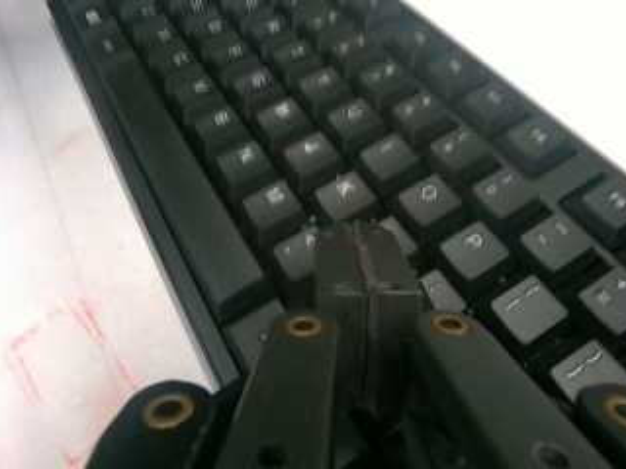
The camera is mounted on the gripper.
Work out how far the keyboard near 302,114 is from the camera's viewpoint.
5.5 inches.
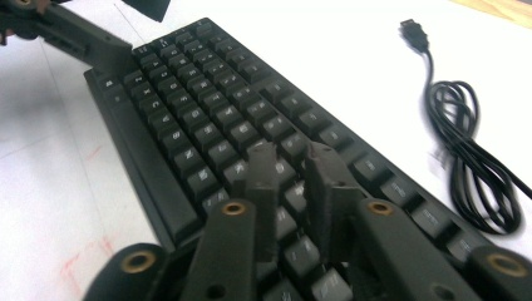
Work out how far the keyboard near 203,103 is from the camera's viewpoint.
7.6 inches.
